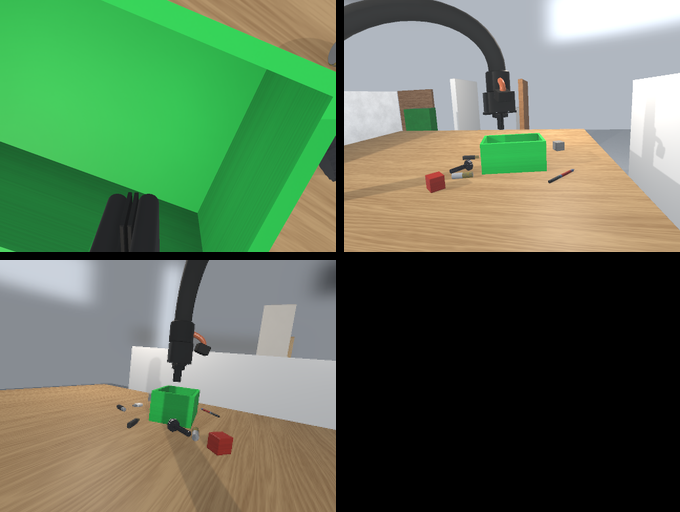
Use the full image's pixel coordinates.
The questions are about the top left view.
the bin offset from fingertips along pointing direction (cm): 10.1
